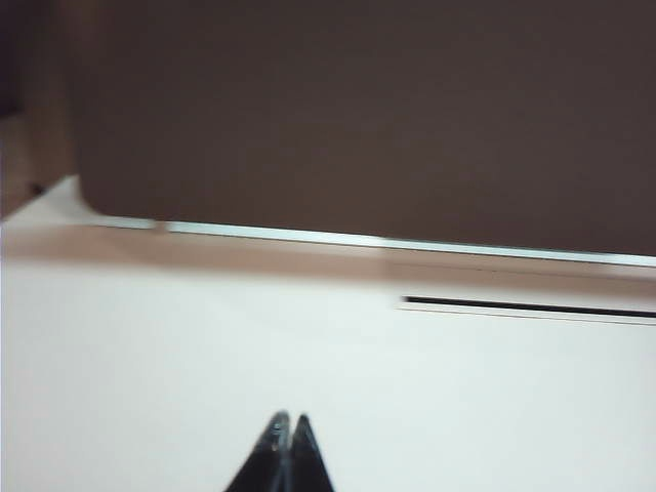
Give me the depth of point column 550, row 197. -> Estimated at 63.0 centimetres.
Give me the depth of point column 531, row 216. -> Estimated at 64.5 centimetres.
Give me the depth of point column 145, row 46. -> Estimated at 52.2 centimetres.
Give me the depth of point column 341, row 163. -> Estimated at 59.8 centimetres.
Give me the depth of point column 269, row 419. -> Estimated at 37.4 centimetres.
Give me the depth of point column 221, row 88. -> Estimated at 54.6 centimetres.
